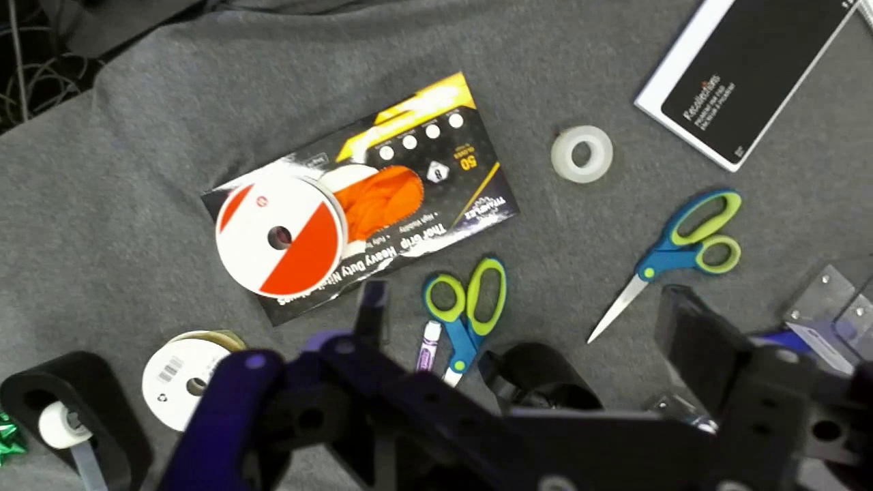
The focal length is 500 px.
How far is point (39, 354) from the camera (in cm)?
50.0
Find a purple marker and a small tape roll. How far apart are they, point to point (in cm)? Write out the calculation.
Purple marker: pixel (434, 328), depth ≈ 50.8 cm
Small tape roll: pixel (589, 135), depth ≈ 47.4 cm
Gap across the image ≈ 23.9 cm
Depth gap = 50.8 - 47.4 = 3.4 cm
Straight-line distance = √(gap across the image² + depth gap²) = √(23.9² + 3.4²) = 24.1 cm
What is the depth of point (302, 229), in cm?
40.2
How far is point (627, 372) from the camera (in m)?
0.540
